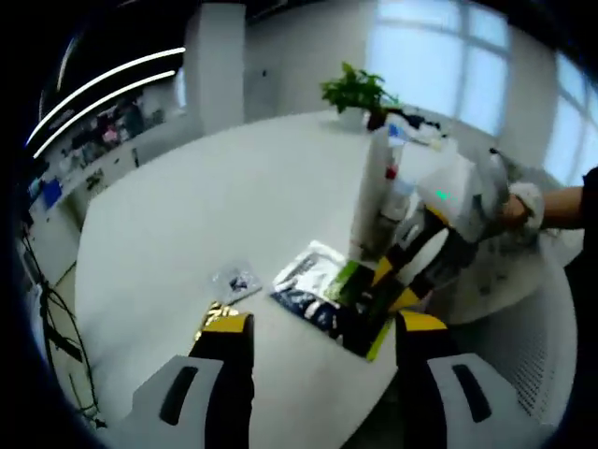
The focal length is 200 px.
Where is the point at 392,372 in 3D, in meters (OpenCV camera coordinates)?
(0.082, 0.156, 0.165)

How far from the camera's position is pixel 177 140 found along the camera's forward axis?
1948mm

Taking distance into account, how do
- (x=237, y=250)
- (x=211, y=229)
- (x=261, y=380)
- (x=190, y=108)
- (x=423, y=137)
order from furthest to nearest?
(x=190, y=108) → (x=423, y=137) → (x=211, y=229) → (x=237, y=250) → (x=261, y=380)

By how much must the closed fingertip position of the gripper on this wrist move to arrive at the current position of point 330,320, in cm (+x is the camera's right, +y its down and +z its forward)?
(1.7, 5.5, 9.2)

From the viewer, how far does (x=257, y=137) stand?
2.591 feet

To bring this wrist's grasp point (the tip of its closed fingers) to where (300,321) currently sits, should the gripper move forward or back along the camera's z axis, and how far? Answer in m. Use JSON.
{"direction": "forward", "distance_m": 0.092}

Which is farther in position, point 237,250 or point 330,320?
point 237,250

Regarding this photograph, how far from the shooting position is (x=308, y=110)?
2.45 metres

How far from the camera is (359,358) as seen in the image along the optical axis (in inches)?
7.14

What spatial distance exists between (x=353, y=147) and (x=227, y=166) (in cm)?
46.2

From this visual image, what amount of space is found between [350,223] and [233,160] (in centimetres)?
46.0

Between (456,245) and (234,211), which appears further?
(234,211)

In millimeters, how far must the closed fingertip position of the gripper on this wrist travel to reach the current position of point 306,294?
123

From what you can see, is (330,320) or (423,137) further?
(423,137)

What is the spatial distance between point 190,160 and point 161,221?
0.39m

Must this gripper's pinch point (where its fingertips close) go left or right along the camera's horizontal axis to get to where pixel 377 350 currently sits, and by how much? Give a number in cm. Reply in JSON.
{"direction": "right", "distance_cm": 6.9}

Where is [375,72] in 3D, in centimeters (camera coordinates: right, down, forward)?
(66.8, -184.0, 170.3)

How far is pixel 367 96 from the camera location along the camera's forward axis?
82.6 centimetres

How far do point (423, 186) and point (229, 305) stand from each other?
25.3 cm

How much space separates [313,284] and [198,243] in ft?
0.70

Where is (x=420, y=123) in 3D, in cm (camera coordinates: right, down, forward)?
(71.3, -74.8, 110.6)

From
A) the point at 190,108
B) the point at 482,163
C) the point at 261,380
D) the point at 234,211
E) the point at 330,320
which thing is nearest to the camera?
the point at 482,163

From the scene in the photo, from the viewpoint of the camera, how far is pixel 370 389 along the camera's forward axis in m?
0.15

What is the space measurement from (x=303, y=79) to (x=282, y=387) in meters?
3.03

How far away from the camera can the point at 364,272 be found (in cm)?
26.9

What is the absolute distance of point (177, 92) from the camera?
272.0cm

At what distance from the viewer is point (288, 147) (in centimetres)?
67.6
